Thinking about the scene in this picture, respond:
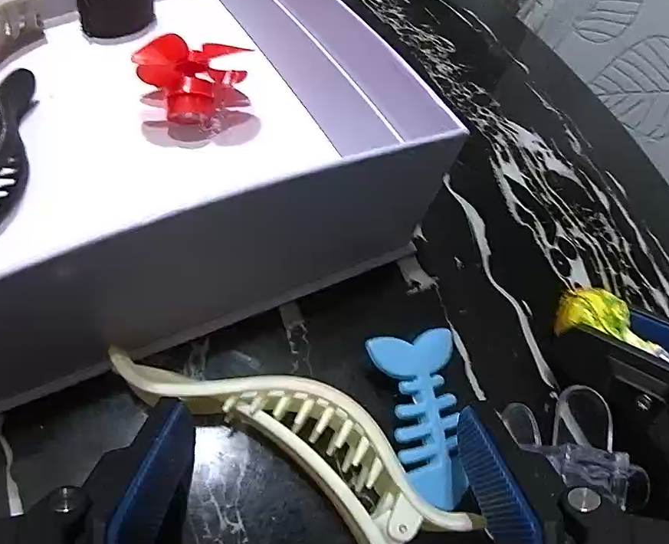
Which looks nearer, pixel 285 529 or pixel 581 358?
pixel 285 529

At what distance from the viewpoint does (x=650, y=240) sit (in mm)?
209

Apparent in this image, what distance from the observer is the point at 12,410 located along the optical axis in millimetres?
112

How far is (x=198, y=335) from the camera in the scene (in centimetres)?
13.6

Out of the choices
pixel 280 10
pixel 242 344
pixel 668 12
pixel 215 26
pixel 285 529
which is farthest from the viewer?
pixel 668 12

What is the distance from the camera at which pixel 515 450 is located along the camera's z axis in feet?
0.288

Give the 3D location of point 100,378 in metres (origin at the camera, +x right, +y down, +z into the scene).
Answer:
(-0.069, 0.031, 0.124)

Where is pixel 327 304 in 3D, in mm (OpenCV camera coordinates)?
(-2, 11, 152)

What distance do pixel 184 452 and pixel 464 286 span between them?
111 millimetres

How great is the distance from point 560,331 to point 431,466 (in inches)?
2.56

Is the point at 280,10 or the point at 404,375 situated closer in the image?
the point at 404,375

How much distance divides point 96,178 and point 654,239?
26.7 cm

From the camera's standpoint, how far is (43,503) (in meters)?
0.067

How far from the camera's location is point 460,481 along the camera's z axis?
12.4cm

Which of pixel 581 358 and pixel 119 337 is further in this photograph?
pixel 581 358

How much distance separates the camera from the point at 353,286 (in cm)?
15.8

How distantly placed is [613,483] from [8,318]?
0.543ft

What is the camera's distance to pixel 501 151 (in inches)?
8.42

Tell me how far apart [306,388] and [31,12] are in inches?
9.25

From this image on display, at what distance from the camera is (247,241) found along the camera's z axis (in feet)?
0.365

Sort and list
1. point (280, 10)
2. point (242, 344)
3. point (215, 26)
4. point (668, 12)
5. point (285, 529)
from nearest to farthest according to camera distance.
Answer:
1. point (285, 529)
2. point (242, 344)
3. point (280, 10)
4. point (215, 26)
5. point (668, 12)

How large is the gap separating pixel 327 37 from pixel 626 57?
328 millimetres

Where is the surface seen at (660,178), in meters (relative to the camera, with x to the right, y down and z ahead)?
(0.212, -0.062, 0.248)
